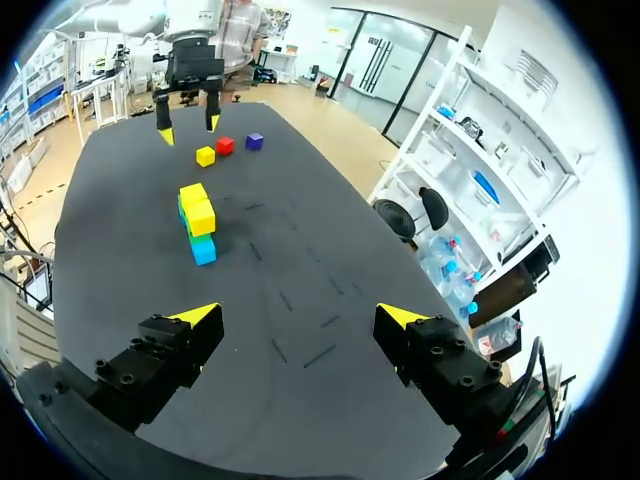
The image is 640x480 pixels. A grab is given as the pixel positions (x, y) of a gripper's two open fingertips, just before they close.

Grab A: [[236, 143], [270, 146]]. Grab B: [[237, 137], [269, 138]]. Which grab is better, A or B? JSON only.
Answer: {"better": "A", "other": "misses"}

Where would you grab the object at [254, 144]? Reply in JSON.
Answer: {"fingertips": [[240, 145], [267, 143]]}

